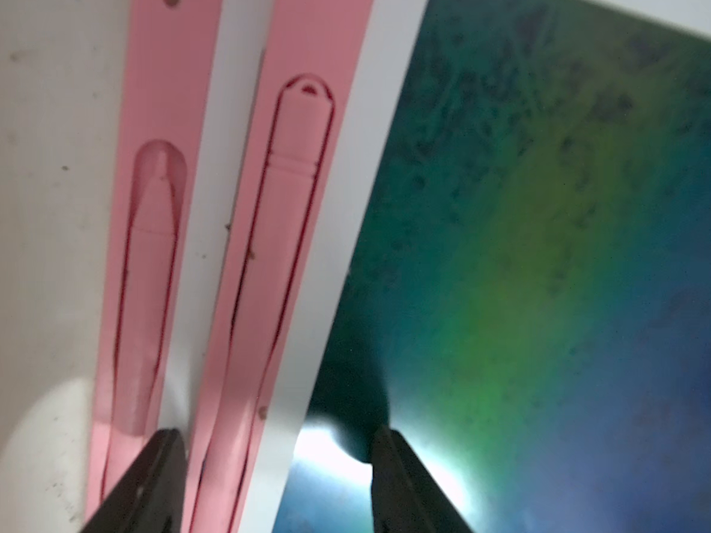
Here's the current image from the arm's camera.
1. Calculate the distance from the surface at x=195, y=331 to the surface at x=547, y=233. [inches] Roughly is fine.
3
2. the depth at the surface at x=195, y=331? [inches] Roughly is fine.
3
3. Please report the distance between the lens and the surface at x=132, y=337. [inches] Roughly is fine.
3
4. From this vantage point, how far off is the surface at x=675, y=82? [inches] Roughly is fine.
3
